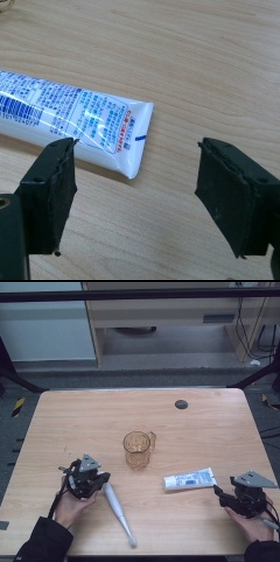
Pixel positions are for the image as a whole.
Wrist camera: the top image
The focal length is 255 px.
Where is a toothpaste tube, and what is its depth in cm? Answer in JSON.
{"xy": [32, 110], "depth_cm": 15.1}
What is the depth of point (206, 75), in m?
0.212
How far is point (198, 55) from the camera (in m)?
0.227
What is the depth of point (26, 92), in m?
0.155
